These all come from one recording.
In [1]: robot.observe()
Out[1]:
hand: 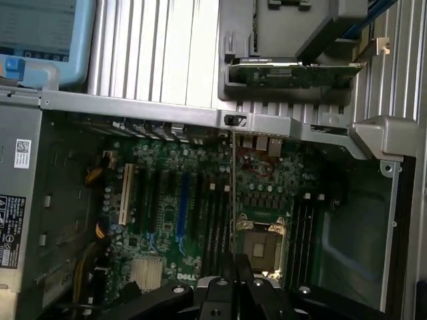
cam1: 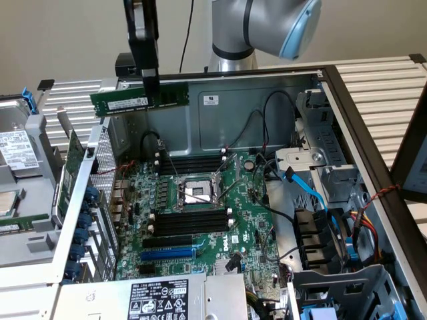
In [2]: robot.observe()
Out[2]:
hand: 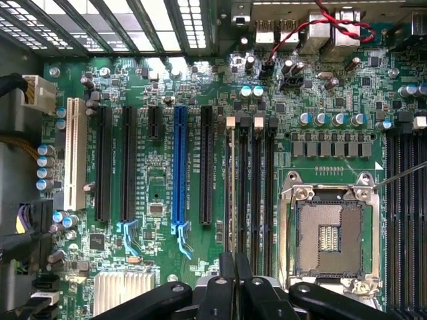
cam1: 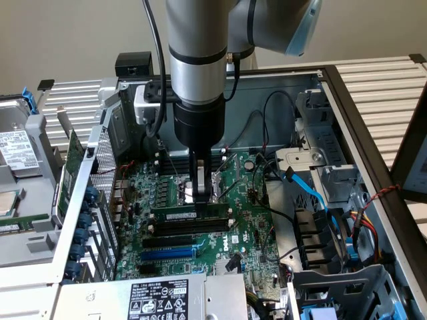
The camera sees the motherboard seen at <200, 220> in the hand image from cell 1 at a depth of 38.3 cm.
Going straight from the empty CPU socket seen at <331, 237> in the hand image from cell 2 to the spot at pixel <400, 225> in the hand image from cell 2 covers 5.3 cm.
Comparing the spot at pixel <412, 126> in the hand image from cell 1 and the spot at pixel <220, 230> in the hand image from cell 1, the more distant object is the spot at pixel <220, 230> in the hand image from cell 1.
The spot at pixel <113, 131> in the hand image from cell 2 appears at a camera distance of 21.1 cm.
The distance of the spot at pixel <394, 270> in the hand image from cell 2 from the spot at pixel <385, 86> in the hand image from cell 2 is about 14.3 cm.
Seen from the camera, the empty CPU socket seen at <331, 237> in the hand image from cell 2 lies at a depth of 20.2 cm.
